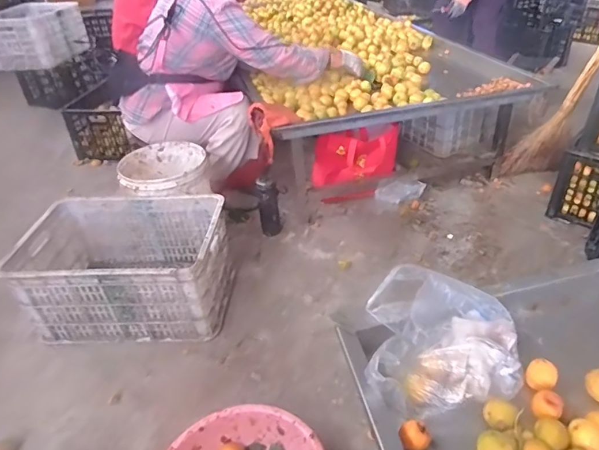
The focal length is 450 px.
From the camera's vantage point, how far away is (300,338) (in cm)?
126.5

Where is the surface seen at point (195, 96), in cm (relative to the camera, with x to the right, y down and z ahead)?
(-37.5, -46.6, 165.8)

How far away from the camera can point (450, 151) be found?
205.9 cm

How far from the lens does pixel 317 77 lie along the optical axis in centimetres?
163.8

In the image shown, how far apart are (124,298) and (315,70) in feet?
3.299

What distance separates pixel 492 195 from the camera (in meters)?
1.790

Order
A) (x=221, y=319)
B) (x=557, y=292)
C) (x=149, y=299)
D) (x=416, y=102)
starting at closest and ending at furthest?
(x=557, y=292)
(x=149, y=299)
(x=221, y=319)
(x=416, y=102)

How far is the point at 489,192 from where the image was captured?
1807 mm

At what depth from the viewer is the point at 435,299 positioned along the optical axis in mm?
673

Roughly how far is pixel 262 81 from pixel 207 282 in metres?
0.887

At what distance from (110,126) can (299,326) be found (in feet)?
5.116

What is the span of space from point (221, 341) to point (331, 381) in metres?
0.334

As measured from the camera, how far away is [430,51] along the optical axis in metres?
2.161

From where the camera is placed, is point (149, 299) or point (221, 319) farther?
point (221, 319)

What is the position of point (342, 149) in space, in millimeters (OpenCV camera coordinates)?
(156, -272, 1595)

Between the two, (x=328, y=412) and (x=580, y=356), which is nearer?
(x=580, y=356)

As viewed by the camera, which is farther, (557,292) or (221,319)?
(221,319)

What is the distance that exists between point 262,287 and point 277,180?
394mm

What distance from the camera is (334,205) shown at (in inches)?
68.24

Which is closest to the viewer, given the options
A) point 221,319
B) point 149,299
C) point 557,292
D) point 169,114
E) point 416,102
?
point 557,292

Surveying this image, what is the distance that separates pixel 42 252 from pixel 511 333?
49.92 inches

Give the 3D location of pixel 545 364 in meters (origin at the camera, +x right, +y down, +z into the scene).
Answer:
(0.359, 0.204, 0.622)

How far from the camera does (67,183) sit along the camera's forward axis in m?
2.161
